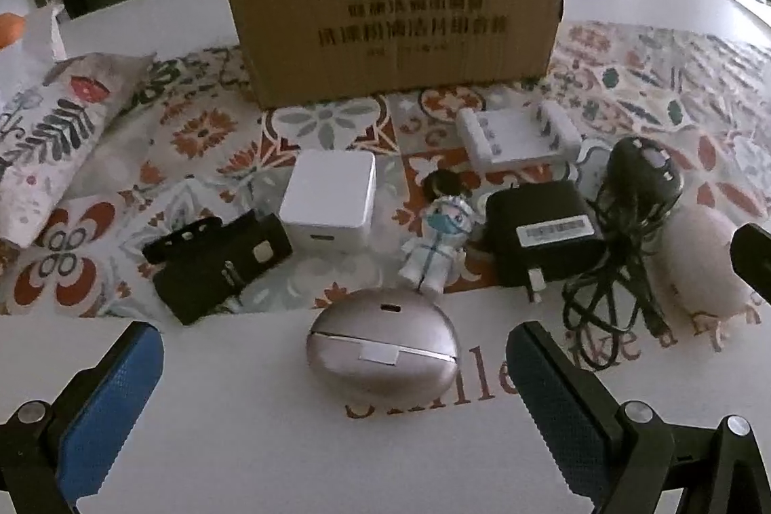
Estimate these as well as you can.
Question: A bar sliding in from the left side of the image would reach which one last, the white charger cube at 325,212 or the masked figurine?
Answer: the masked figurine

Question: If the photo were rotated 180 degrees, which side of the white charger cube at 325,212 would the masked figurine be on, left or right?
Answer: left

